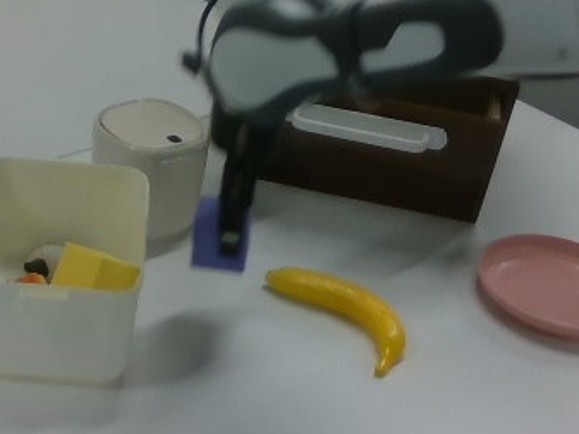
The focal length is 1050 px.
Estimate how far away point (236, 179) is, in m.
1.04
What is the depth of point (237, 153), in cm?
102.9
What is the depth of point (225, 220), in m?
1.04
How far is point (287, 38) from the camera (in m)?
0.81
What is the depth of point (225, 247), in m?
1.09
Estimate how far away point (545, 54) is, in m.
0.71
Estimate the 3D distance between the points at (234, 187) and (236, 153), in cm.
3.4
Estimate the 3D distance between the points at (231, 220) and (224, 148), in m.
0.07
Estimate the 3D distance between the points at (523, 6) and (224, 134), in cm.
37.4
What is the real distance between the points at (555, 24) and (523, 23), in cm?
2.1
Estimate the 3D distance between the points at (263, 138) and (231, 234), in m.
0.11
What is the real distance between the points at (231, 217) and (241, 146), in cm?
7.1
